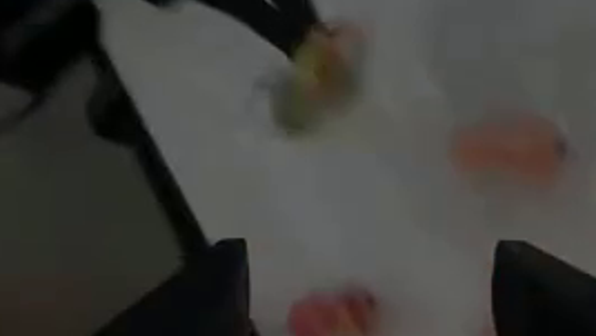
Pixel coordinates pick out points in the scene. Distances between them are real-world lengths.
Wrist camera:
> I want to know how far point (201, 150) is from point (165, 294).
14.4 in.
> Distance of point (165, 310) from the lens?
3.2 in.
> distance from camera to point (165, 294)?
3.3 in.
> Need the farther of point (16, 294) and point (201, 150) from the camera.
Point (16, 294).
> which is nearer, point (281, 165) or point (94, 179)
Point (281, 165).
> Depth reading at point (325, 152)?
15.3 in.
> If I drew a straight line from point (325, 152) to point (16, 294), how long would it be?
63.0 in.
